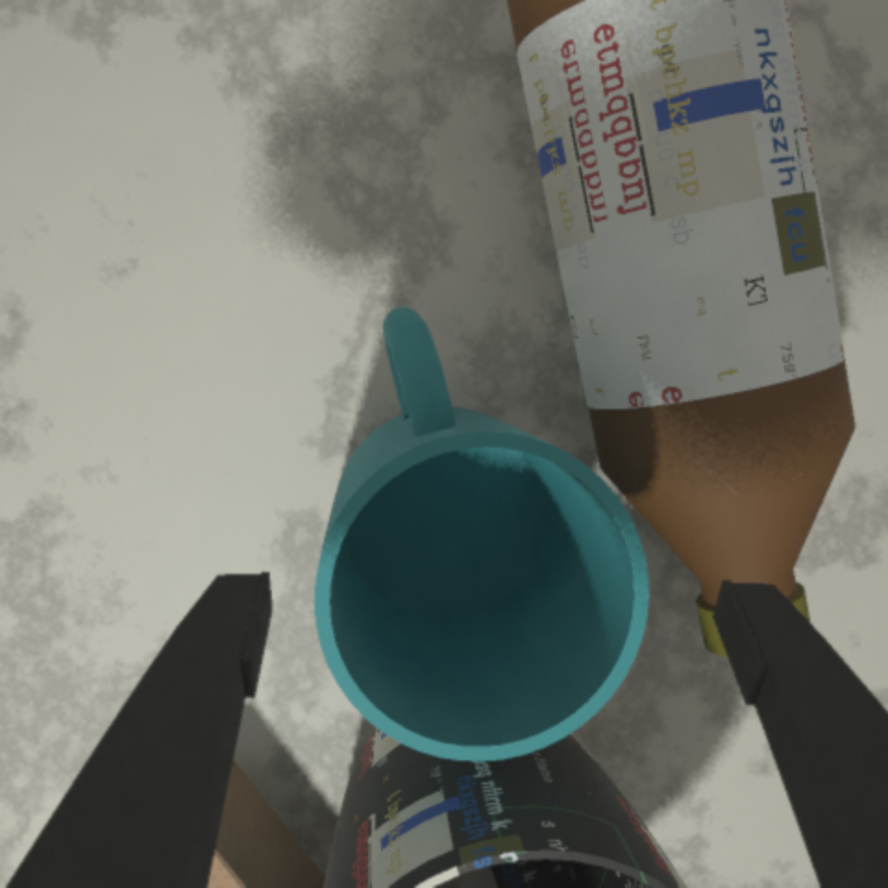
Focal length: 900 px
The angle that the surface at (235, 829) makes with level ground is 90 deg.
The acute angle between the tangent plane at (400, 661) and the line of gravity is 1 deg.
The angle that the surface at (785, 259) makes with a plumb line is 72 deg.
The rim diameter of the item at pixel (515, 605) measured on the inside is 2.5 inches.
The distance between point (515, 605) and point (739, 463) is 3.2 inches.
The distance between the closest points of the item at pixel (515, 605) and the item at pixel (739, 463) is 0.4 inches.
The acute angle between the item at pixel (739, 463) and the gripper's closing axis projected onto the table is 76 deg.
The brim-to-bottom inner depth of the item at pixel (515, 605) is 3.4 inches.
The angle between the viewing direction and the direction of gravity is 8 deg.
